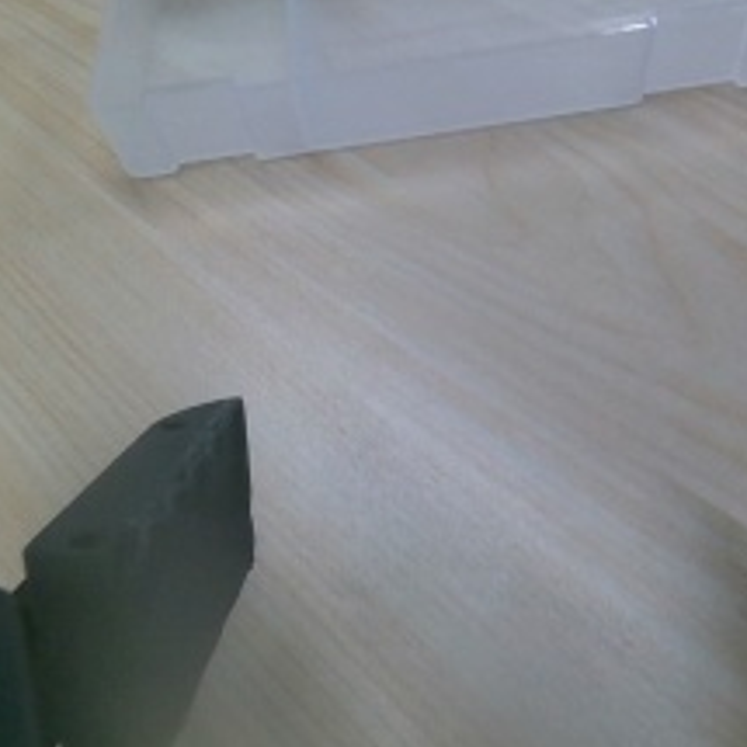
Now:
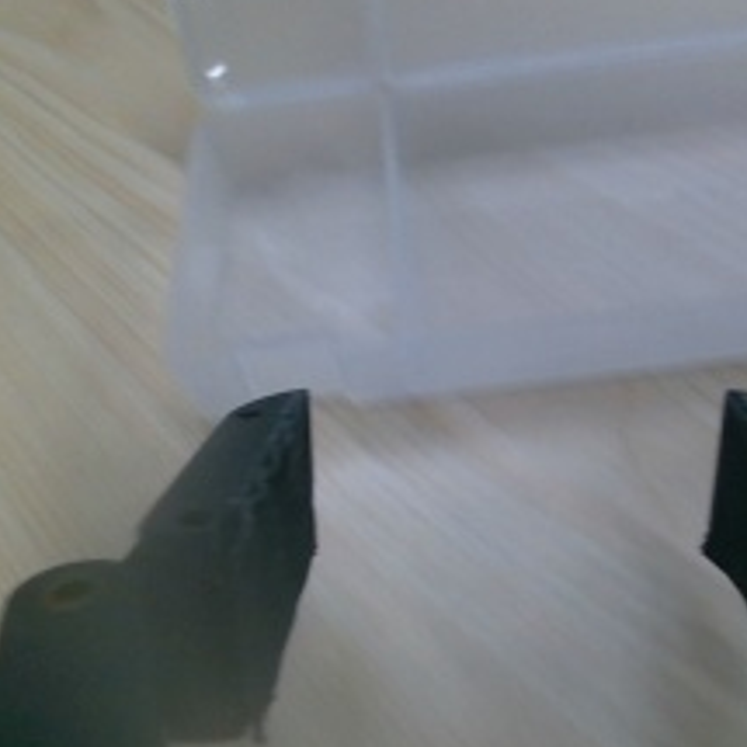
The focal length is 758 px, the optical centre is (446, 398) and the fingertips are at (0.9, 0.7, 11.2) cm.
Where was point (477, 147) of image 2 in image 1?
out of view
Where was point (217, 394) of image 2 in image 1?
[139, 147]
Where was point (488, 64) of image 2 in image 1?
out of view
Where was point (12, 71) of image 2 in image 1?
out of view
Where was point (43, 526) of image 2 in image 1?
out of view
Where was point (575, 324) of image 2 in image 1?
[445, 80]
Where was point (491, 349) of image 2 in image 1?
[375, 105]
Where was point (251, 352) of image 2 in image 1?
[167, 100]
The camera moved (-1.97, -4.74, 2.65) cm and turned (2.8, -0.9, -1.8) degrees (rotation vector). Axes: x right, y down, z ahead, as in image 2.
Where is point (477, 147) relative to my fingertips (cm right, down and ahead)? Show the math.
In image 1: out of view, so can't triangulate
Depth by eye ≈ 18.7 cm
Right of the camera = (x − centre x) × depth ÷ focal length = (477 − 446) × 18.7 ÷ 758 = 0.8 cm
Down from the camera = (y − centre y) × depth ÷ focal length = (147 − 398) × 18.7 ÷ 758 = -6.2 cm
From the fingertips = (right, down, depth) − fingertips = (0.8, -6.2, 18.7) − (0.9, 0.7, 11.2) = (-0.1, -6.9, 7.5) cm
Is that point where the fingertips would close? no
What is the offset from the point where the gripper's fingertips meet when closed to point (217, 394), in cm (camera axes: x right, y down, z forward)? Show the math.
In image 1: (139, 147)
Lens distortion: small
With the camera's turn undone = (139, 147) rotated by (-2.8, 0.9, 1.8) degrees = (165, 180)
Parallax in y = 180 − 394 = -214 px
Pixels from centre = 180 − 398 = -218 px
Depth = (focal length × move down − pixels from centre × move ahead) ÷ parallax = (758 × (-4.74) − (-218) × 2.65) ÷ (-214) = (-3592.92 − (-577.7)) ÷ (-214) = -3015.22 ÷ (-214) = 14.1 cm
Right of the camera = (x − centre x) × depth ÷ focal length = (217 − 446) × 14.1 ÷ 758 = -4.3 cm
Down from the camera = (y − centre y) × depth ÷ focal length = (394 − 398) × 14.1 ÷ 758 = -0.1 cm
From the fingertips = (right, down, depth) − fingertips = (-4.3, -0.1, 14.1) − (0.9, 0.7, 11.2) = (-5.2, -0.8, 2.9) cm
Is that point where the fingertips would close? no
